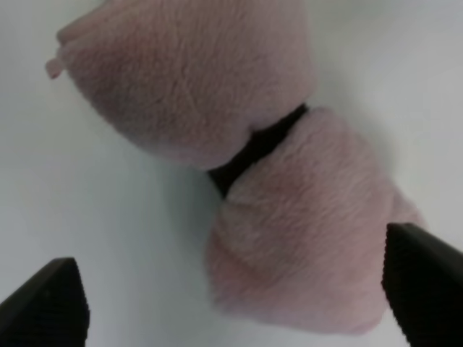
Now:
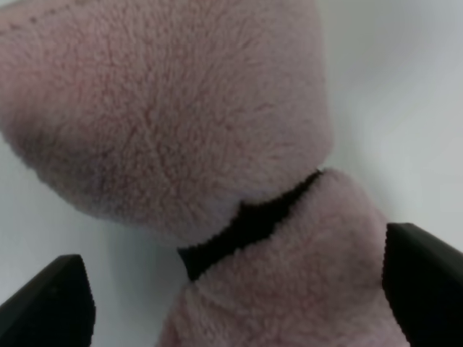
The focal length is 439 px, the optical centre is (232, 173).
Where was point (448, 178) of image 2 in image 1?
[431, 117]
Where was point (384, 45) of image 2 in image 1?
[363, 13]
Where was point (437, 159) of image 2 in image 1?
[419, 102]
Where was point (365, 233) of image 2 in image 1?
[342, 143]
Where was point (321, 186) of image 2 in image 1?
[309, 115]
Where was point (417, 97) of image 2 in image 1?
[396, 52]
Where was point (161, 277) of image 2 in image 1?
[205, 211]
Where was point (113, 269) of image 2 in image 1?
[168, 207]
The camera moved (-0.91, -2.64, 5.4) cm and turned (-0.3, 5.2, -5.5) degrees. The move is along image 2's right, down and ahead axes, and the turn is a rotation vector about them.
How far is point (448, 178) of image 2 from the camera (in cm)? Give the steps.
Same point in image 1: (431, 117)
Lens distortion: small
Without the rotation = (431, 117) rotated by (0.3, -5.2, 5.5) degrees = (389, 134)
Parallax in x = 389 − 448 = -59 px
Pixels from centre = 389 − 232 = 157 px
Depth = (focal length × move right − pixels from centre × move ahead) / parallax = (439 × (-0.91) − 157 × 5.4) / (-59) = (-399.49 − 847.8) / (-59) = -1247.29 / (-59) = 21.1 cm
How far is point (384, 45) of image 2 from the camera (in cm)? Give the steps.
Same point in image 1: (363, 13)
Lens distortion: small
Without the rotation = (363, 13) rotated by (0.3, -5.2, 5.5) degrees = (335, 25)
Parallax in x = 335 − 384 = -49 px
Pixels from centre = 335 − 232 = 103 px
Depth = (focal length × move right − pixels from centre × move ahead) / parallax = (439 × (-0.91) − 103 × 5.4) / (-49) = (-399.49 − 556.2) / (-49) = -955.69 / (-49) = 19.5 cm
